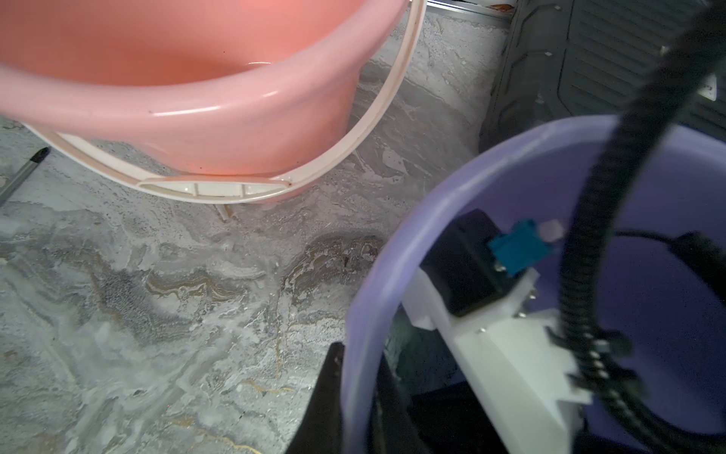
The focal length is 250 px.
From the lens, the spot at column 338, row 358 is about 84 mm away.
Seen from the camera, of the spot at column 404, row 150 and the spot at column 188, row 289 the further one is the spot at column 404, row 150.
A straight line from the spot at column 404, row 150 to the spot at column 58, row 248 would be 335 mm long.
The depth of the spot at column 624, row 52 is 252 mm.
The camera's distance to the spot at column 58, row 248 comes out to 223 mm.
